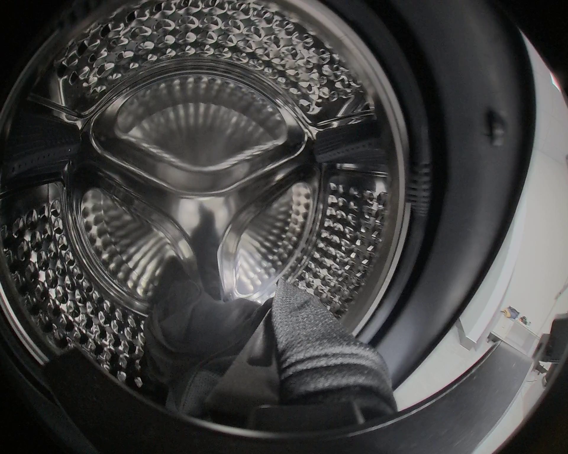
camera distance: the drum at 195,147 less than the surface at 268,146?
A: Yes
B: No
A
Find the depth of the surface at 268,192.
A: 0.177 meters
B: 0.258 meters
B
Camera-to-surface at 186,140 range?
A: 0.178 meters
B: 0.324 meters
A
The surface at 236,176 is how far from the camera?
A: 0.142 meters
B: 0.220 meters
B
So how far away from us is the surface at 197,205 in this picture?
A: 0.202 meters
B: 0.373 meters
A
